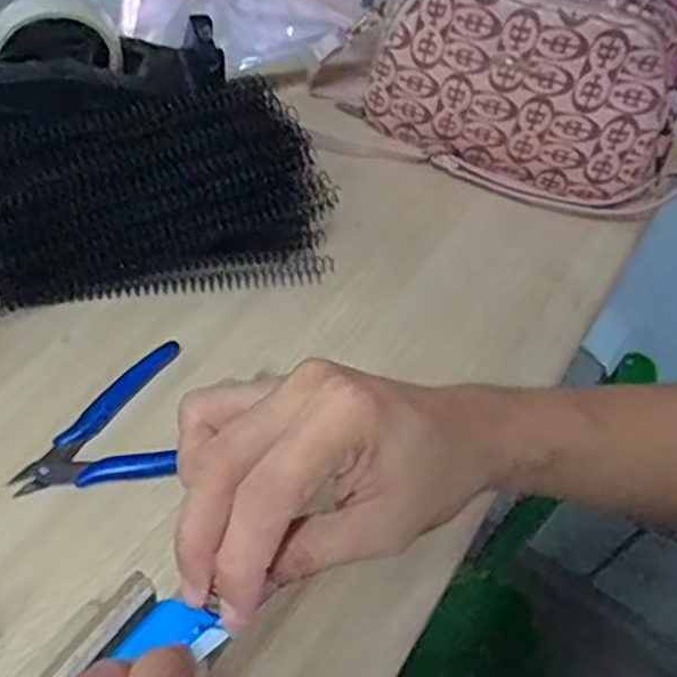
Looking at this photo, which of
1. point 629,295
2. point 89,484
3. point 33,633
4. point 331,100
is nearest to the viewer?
point 33,633

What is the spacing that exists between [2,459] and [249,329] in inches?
6.64

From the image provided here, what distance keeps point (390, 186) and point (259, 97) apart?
0.128m

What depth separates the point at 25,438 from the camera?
0.456m

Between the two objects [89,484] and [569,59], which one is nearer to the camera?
[89,484]

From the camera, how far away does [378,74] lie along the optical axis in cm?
61.9

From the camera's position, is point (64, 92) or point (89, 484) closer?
point (89, 484)

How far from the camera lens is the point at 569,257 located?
2.023 feet

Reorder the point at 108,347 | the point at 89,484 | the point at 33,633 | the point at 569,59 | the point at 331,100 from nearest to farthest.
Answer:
the point at 33,633
the point at 89,484
the point at 108,347
the point at 569,59
the point at 331,100

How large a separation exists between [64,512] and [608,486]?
0.907 ft

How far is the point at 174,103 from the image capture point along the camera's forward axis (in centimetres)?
54.4

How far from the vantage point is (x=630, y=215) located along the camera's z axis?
25.46 inches

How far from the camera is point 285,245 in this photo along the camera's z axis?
21.59 inches

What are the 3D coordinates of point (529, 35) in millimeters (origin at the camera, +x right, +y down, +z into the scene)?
(131, -208, 549)

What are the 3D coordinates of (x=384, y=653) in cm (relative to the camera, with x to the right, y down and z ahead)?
(2.3, 16.0, 42.7)

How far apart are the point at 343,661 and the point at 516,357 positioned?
24.2cm

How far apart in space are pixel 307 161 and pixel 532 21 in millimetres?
180

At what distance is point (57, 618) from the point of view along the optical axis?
40.7 cm

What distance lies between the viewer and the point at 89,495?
0.441m

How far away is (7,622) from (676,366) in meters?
0.780

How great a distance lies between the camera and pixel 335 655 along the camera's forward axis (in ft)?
1.381

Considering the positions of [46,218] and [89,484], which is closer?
[89,484]

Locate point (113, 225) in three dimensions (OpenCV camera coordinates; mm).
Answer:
(-149, -75, 521)
